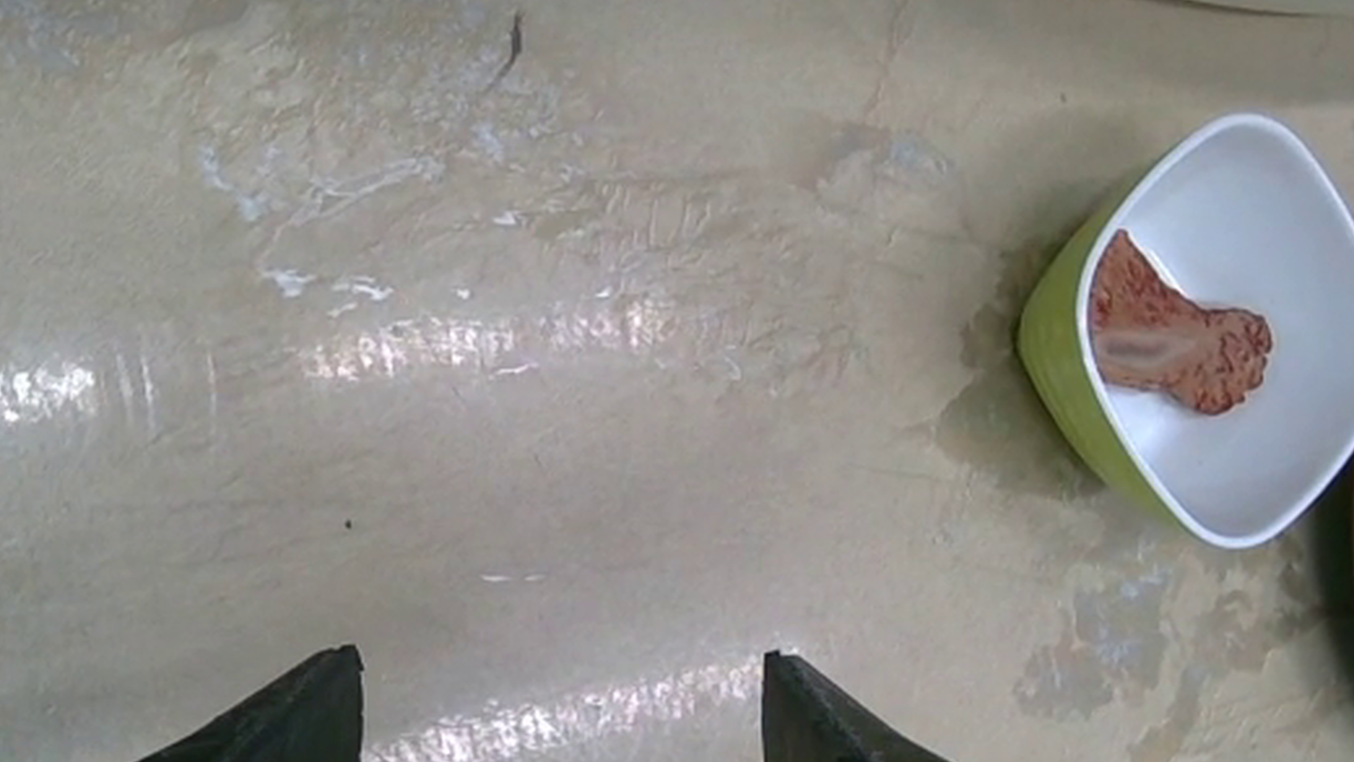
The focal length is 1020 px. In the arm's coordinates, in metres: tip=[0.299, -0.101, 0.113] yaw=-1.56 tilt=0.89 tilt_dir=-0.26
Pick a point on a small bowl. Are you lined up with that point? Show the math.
Small bowl: pixel (1240, 222)
Going straight down, the gripper lands at: (444, 608)
Gap right in the picture ≈ 0.226 m
Gap up in the picture ≈ 0.108 m
Picture right, in the arm's axes = (cos(yaw), sin(yaw)) = (cos(-1.56), sin(-1.56)) = (0.011, -1.000)
Picture up, in the arm's axes = (-sin(yaw), cos(yaw)) = (1.000, 0.011)
Move = gap right × picture right + gap up × picture up = 0.226 × (0.011, -1.000) + 0.108 × (1.000, 0.011) = (0.110, -0.225) m
New position = tip + move = (0.299, -0.101) + (0.110, -0.225) = (0.409, -0.326) m
Length of the move = √(0.110² + (-0.225)²) = 0.250 m
Lined up (within 0.02 m)? 0.250 ≥ 0.02, so no
